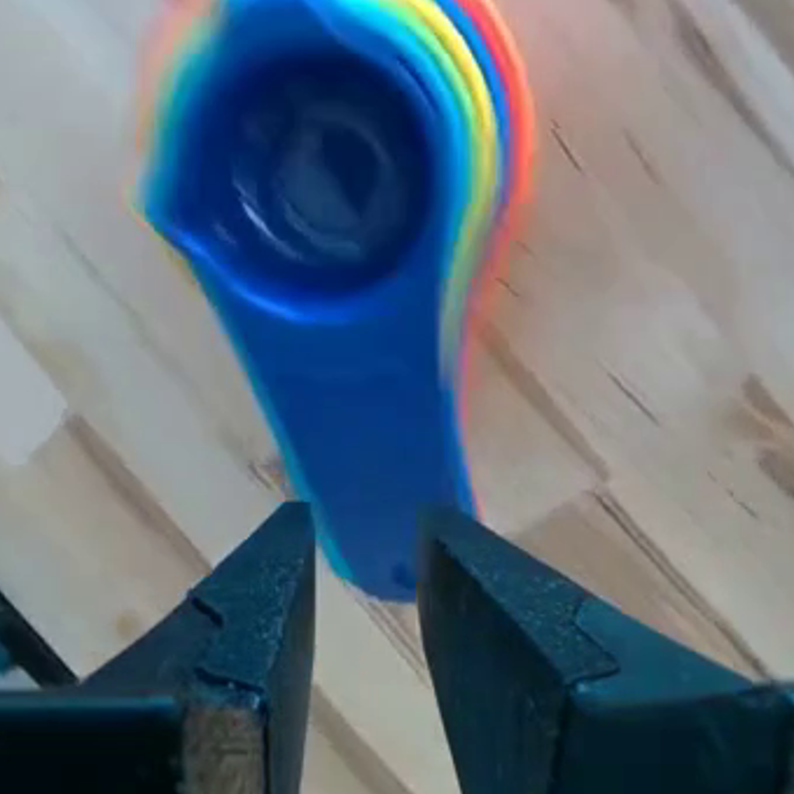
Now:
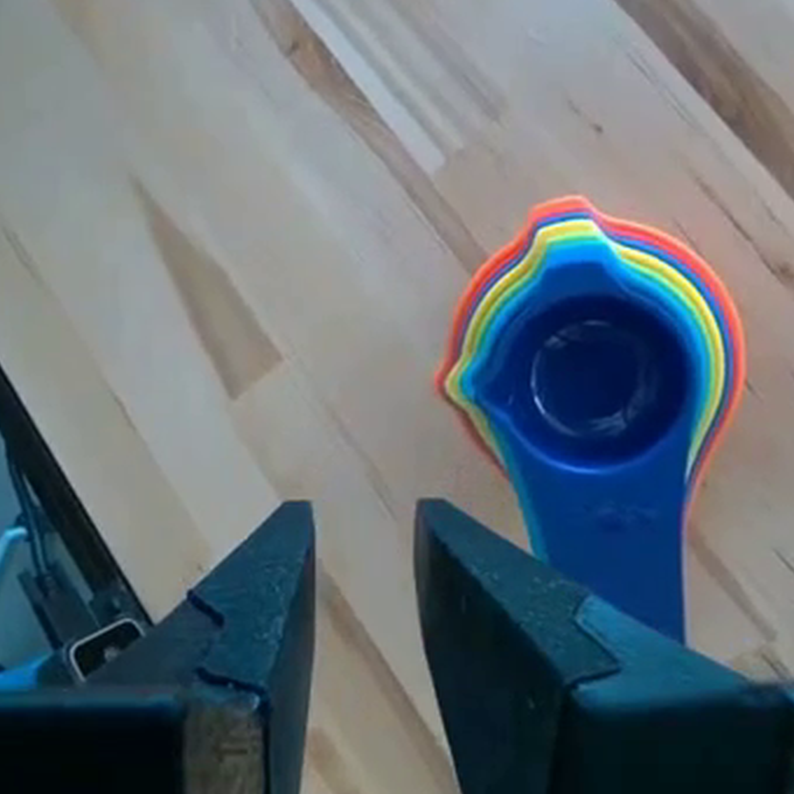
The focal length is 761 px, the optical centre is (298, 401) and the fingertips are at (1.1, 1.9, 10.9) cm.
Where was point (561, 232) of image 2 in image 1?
out of view
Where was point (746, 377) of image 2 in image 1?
[545, 138]
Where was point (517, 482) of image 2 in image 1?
[233, 336]
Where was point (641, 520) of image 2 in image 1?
[392, 371]
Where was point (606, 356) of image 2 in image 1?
[330, 135]
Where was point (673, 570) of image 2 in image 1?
[438, 437]
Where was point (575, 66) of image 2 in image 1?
out of view
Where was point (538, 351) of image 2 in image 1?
[239, 141]
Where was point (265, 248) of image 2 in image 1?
out of view
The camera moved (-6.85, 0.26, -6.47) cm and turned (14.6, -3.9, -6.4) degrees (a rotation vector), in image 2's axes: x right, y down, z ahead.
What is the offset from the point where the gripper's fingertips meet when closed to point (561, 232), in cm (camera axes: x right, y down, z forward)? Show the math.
In image 1: out of view, so can't triangulate
Depth ≈ 21.9 cm
Right of the camera = (x - centre x) × depth / focal length = (561 - 298) × 21.9 / 761 = 7.6 cm
Down from the camera = (y - centre y) × depth / focal length = (232 - 401) × 21.9 / 761 = -4.9 cm
Offset = (right, down, depth) - fingertips = (7.6, -4.9, 21.9) - (1.1, 1.9, 10.9) = (6.5, -6.8, 11.0) cm
Between the fingers? no
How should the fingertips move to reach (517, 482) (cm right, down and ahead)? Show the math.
In image 1: (233, 336)
Lens distortion: small
Without the rotation = (233, 336) rotated by (-14.6, 3.9, 6.4) degrees = (282, 527)
Shift in x = 282 - 517 = -235 px
Pixels from centre = 282 - 298 = -16 px
Depth = (focal length × move right - pixels from centre × move ahead) / shift = (761 × (-6.85) - (-16) × (-6.47)) / (-235) = (-5212.85 - 103.52) / (-235) = -5316.37 / (-235) = 22.6 cm
Right of the camera = (x - centre x) × depth / focal length = (517 - 298) × 22.6 / 761 = 6.5 cm
Down from the camera = (y - centre y) × depth / focal length = (482 - 401) × 22.6 / 761 = 2.4 cm
Offset = (right, down, depth) - fingertips = (6.5, 2.4, 22.6) - (1.1, 1.9, 10.9) = (5.4, 0.5, 11.7) cm
Between the fingers? no
